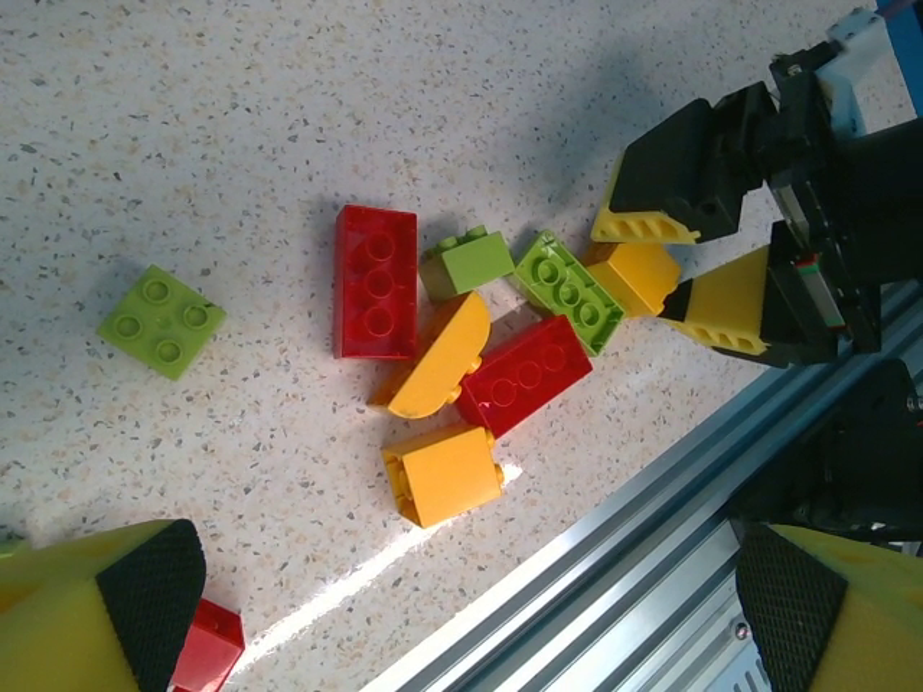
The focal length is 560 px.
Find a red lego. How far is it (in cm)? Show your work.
Position in the image: (377, 238)
Edge pixels: (374, 209), (374, 358)
Span in pixels = 358 - 209 = 149 px
True span ≈ 6.3 cm
Distance = focal length · true span / span in pixels = 560 · 6.3 / 149 = 23.7 cm
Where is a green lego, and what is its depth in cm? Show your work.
Position in the image: (162, 323)
Edge pixels: (125, 299), (199, 348)
Span in pixels = √((199 - 125)² + (348 - 299)²) = 89 px
True span ≈ 3.1 cm
Distance = focal length · true span / span in pixels = 560 · 3.1 / 89 = 19.5 cm
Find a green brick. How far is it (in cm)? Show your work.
Position in the image: (469, 260)
Edge pixels: (454, 238), (475, 288)
Span in pixels = √((475 - 454)² + (288 - 238)²) = 54 px
True span ≈ 2.4 cm
Distance = focal length · true span / span in pixels = 560 · 2.4 / 54 = 24.9 cm
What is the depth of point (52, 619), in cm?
6.1
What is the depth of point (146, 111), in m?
0.22
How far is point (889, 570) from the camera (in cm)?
7.2
